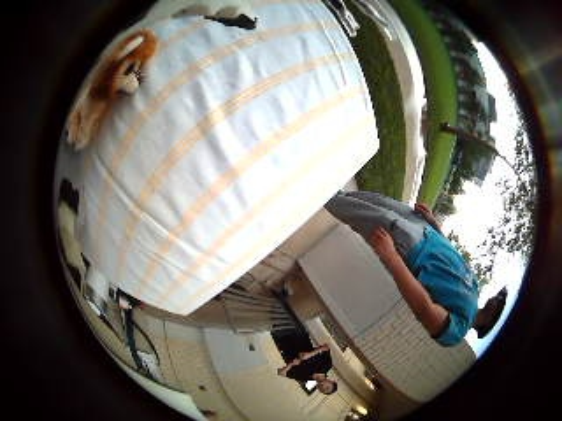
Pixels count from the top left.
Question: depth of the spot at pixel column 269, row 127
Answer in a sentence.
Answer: Seen from the camera, the spot at pixel column 269, row 127 lies at a depth of 15.1 cm.

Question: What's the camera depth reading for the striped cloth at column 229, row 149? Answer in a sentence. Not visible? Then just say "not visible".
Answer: The camera sees the striped cloth at column 229, row 149 at a depth of 14.1 cm.

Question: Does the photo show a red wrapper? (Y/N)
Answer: N

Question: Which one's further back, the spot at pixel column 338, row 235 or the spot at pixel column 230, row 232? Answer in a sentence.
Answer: Between the spot at pixel column 338, row 235 and the spot at pixel column 230, row 232, the more distant from the lens is the spot at pixel column 338, row 235.

